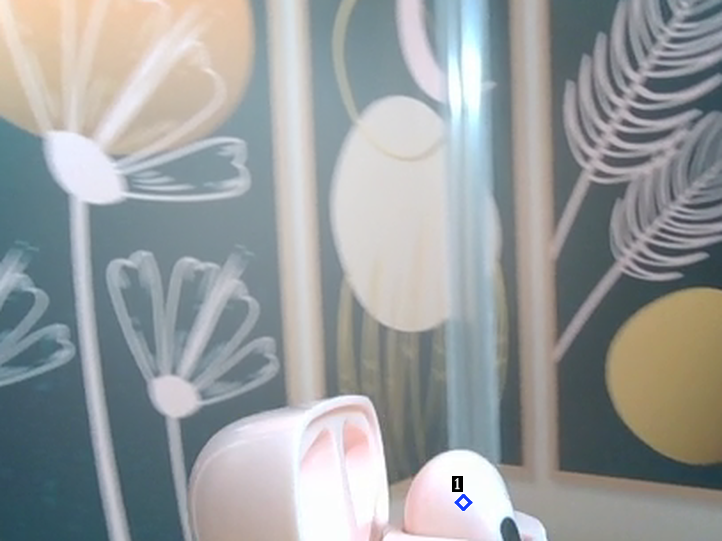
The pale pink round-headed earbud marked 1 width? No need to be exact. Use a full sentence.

The estimated width of the pale pink round-headed earbud marked 1 is 12mm.

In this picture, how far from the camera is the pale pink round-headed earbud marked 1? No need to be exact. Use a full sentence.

By my estimate, the pale pink round-headed earbud marked 1 is 82mm from the camera.

